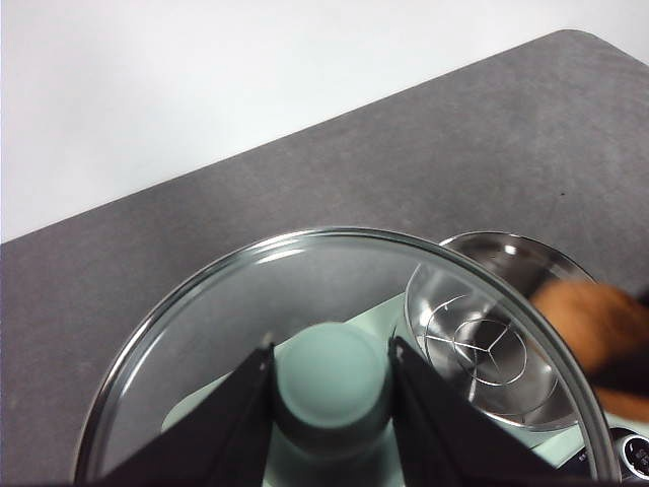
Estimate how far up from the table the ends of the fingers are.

About 32.4 centimetres

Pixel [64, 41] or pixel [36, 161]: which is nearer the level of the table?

Pixel [36, 161]

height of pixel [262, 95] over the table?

About 7.7 centimetres

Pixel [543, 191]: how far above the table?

About 0.0 centimetres

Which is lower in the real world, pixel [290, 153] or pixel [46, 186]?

Pixel [290, 153]

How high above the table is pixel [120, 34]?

About 19.5 centimetres

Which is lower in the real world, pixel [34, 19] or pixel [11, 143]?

Pixel [11, 143]

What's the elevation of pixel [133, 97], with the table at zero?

About 12.7 centimetres

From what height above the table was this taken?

About 44.0 centimetres

